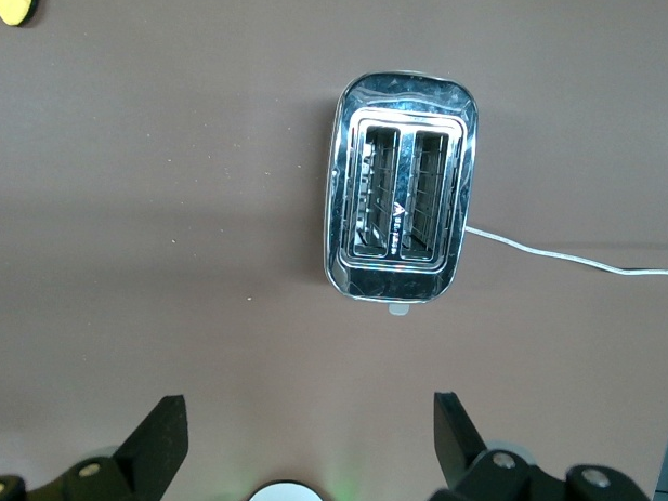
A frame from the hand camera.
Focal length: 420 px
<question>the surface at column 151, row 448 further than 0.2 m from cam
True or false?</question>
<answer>false</answer>
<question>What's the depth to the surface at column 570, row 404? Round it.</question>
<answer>72 cm</answer>
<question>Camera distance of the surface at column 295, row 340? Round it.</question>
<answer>67 cm</answer>
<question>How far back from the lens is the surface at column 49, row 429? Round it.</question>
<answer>69 cm</answer>
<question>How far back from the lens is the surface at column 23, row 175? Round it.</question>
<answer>60 cm</answer>
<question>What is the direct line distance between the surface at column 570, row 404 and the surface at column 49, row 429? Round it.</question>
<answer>88 cm</answer>
